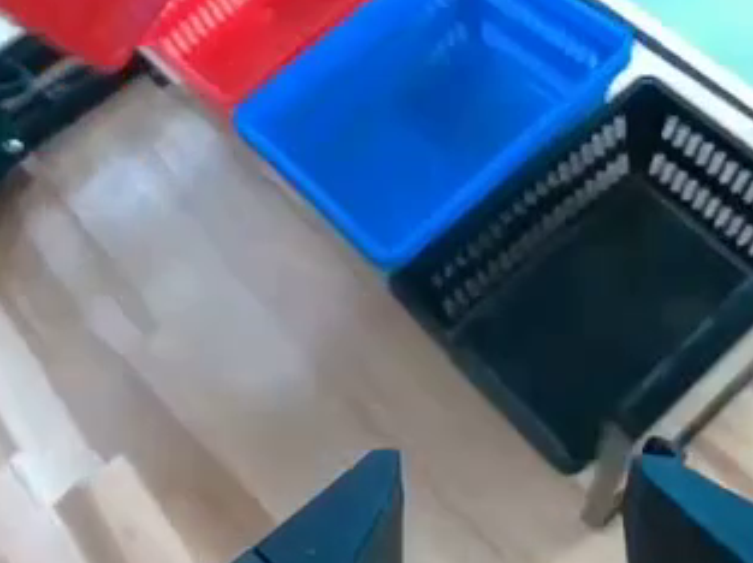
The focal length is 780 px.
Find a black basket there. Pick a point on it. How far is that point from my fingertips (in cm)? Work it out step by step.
Where the fingertips would meet: pixel (524, 478), depth ≈ 10.9 cm
Black basket there: pixel (588, 268), depth ≈ 37.9 cm
Forward = object depth − fingertip depth = 37.9 − 10.9 = 27.0 cm
Right of the fingertips ≈ 5.7 cm
Down from the fingertips ≈ -5.6 cm
Straight-line distance = √(forward² + right² + down²) = √(27.0² + 5.7² + (-5.6)²) = 28.2 cm
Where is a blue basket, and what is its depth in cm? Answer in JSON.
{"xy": [475, 58], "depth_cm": 42.6}
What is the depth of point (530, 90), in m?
0.41
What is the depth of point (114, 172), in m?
0.49
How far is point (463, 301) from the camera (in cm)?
36.4
